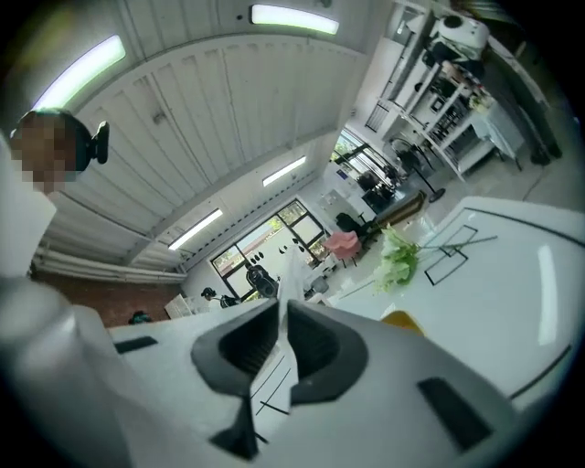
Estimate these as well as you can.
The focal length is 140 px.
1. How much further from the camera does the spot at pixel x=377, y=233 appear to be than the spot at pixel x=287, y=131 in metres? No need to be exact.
Approx. 1.0 meters.
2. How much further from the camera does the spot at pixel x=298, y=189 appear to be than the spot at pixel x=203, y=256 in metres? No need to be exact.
Approx. 0.8 meters.
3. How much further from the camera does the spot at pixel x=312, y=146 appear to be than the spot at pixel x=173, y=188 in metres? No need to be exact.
Approx. 1.5 meters.
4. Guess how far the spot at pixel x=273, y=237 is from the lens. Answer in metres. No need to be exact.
Approx. 4.0 meters.
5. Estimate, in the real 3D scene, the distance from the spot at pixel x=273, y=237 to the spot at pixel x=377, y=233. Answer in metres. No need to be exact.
Approx. 2.8 meters.
